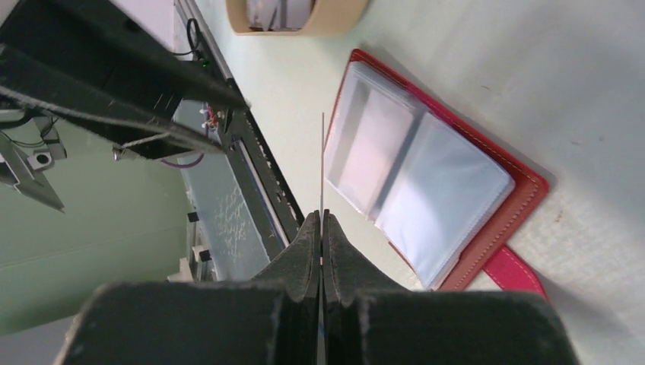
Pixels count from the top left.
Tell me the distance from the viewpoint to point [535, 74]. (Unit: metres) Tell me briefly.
That's 0.145 m.
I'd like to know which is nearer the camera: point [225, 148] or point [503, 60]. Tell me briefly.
Should be point [503, 60].
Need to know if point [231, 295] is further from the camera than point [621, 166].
No
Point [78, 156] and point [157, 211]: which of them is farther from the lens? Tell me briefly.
I think point [157, 211].
